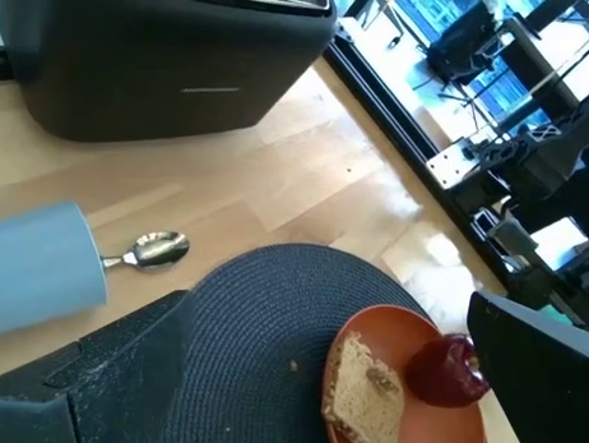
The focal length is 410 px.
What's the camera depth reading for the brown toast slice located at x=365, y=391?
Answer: 14.6 inches.
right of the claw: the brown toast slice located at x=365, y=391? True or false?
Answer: True.
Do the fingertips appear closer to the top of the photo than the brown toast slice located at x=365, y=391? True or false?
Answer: True.
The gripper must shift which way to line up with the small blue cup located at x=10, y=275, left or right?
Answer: Left.
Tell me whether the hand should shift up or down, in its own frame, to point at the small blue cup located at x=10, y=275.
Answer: Down.
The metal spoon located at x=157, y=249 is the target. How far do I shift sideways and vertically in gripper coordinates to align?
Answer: Left 4.8 inches; down 3.0 inches.
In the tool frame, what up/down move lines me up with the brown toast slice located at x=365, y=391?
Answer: Down 8.0 inches.
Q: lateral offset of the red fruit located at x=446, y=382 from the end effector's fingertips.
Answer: Right 5.4 inches.
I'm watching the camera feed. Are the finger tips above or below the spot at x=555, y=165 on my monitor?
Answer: Below.
